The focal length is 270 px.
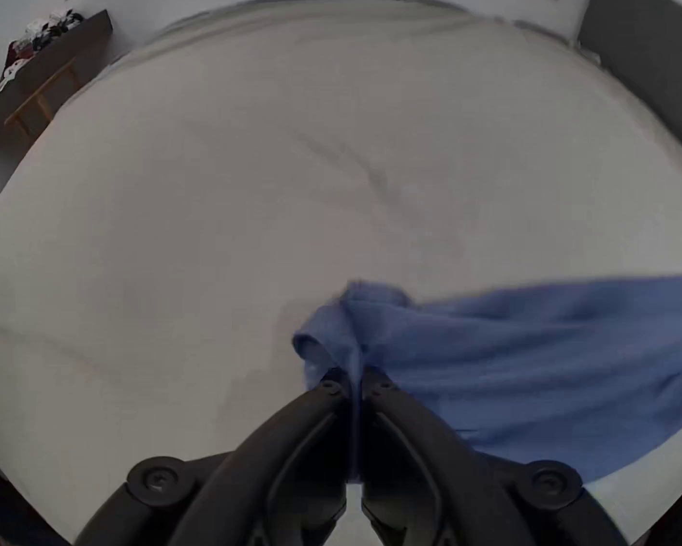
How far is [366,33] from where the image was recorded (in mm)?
420

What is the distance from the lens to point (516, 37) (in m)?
0.527

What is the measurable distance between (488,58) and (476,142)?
0.349m

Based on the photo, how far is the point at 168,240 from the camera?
7.84 inches

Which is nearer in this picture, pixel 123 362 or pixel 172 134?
pixel 123 362

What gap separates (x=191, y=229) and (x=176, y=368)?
110 millimetres

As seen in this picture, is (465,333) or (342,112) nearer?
(465,333)

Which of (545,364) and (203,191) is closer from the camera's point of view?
(545,364)

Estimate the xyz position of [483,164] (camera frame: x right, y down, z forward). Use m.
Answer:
(0.137, -0.103, 0.228)

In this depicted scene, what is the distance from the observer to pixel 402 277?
7.04 inches

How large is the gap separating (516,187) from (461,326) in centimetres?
16.4

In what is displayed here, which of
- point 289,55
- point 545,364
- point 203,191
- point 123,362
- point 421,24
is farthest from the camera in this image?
point 421,24

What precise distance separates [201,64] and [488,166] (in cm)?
52.4

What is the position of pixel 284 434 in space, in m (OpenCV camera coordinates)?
(-0.016, 0.045, 0.068)

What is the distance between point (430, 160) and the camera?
0.230m

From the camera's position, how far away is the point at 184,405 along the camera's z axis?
14.5 centimetres

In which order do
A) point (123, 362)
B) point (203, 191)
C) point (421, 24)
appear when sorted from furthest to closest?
point (421, 24)
point (203, 191)
point (123, 362)

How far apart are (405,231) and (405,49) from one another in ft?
1.358

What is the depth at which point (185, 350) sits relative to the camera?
0.527ft

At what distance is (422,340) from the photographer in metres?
0.138

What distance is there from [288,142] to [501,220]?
20.9 cm

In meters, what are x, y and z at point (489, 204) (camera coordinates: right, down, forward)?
(0.125, -0.057, 0.205)

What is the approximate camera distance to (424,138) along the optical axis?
0.245 meters
